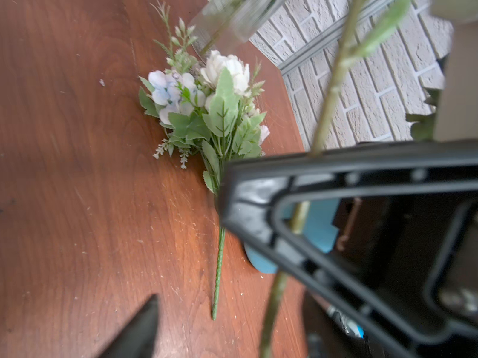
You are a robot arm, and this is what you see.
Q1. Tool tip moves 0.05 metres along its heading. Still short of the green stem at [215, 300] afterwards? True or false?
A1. True.

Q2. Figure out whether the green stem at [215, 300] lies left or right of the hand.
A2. left

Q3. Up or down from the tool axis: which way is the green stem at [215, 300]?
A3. Down.

